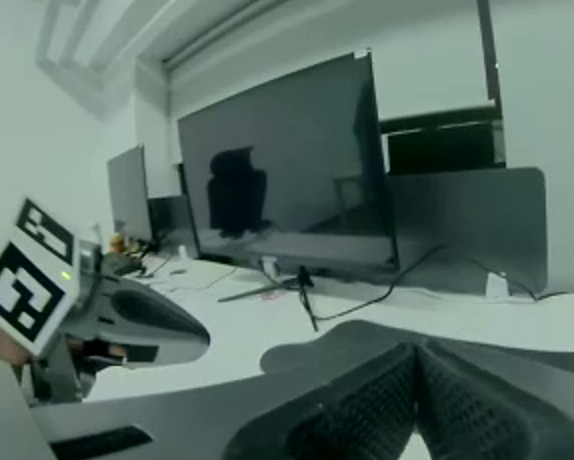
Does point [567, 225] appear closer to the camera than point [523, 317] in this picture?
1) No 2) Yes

1

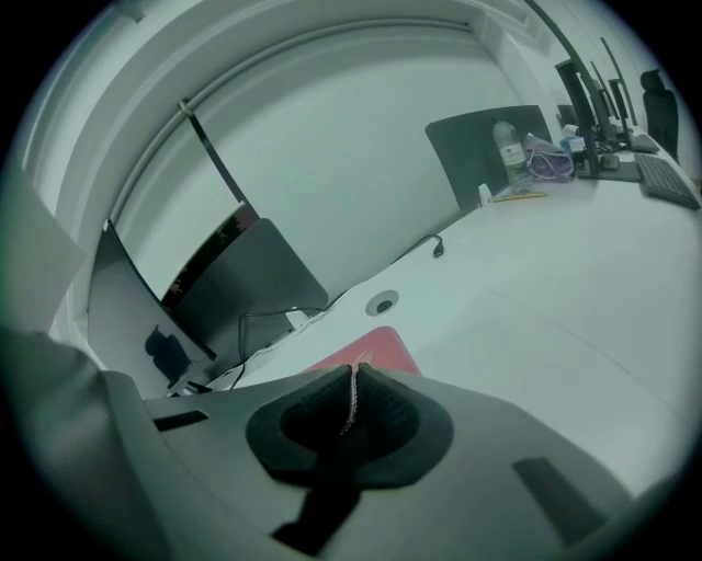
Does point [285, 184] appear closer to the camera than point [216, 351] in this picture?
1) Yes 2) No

2

